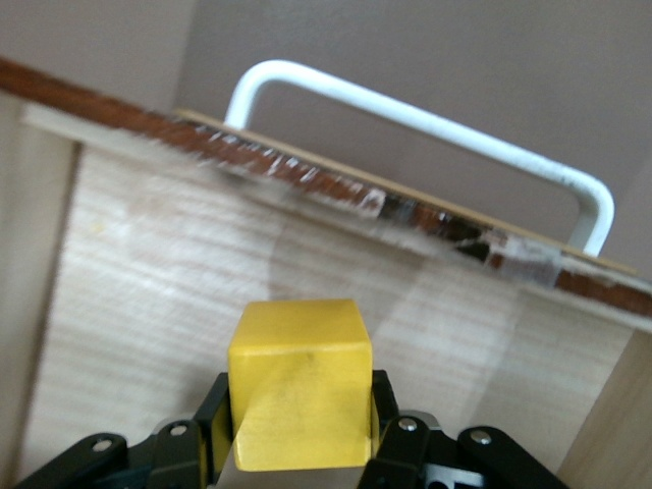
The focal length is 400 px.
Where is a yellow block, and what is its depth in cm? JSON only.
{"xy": [297, 382], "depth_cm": 13.5}
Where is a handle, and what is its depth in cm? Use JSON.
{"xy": [429, 117], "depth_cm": 15.1}
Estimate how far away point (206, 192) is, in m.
0.188
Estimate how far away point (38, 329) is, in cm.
19.7
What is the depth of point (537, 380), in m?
0.220
